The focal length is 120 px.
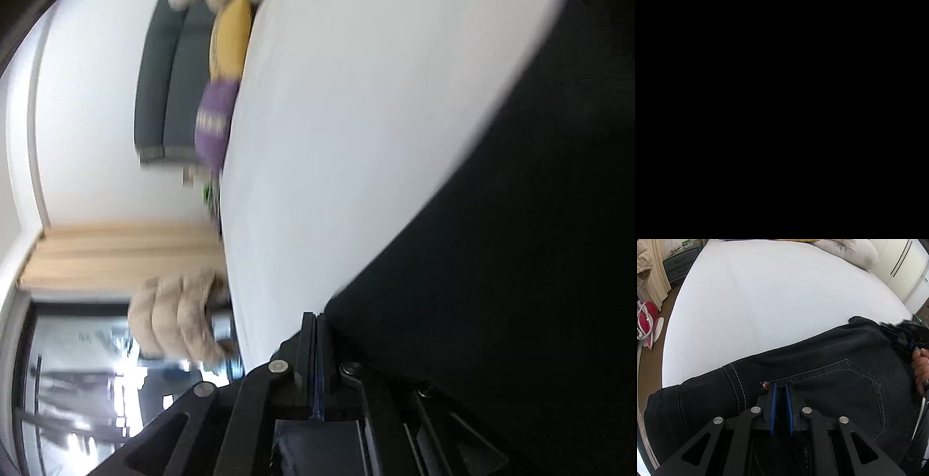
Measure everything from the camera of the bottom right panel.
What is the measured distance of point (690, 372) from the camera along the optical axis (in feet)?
0.395

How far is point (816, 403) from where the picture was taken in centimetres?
13.4

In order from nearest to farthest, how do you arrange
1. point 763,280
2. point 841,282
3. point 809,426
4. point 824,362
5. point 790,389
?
point 809,426, point 790,389, point 824,362, point 763,280, point 841,282

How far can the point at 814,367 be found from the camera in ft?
0.486

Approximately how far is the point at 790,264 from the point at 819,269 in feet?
0.387

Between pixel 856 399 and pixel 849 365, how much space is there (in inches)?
2.10

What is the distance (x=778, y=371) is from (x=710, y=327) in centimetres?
11.9

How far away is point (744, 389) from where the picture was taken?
11.7 cm

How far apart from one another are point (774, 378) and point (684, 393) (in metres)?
0.104

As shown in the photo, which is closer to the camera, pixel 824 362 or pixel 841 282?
pixel 824 362

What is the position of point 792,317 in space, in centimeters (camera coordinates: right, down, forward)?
(1.5, -6.3, 18.7)

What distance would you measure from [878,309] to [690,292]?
22.72 inches

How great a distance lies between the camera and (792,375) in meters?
0.136

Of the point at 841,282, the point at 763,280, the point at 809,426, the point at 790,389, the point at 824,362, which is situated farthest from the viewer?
the point at 841,282

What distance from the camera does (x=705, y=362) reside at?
0.129m

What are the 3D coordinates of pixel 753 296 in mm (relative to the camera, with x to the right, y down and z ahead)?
(-53, -108, 193)

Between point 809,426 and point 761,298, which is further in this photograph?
point 761,298

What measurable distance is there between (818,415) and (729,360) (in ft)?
0.374

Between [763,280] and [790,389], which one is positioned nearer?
[790,389]

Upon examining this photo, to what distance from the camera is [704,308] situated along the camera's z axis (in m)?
0.165

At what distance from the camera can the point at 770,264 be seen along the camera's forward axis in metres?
0.283

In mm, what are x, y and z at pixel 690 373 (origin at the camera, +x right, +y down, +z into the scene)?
(-115, 20, 120)

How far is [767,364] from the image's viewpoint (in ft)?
0.440
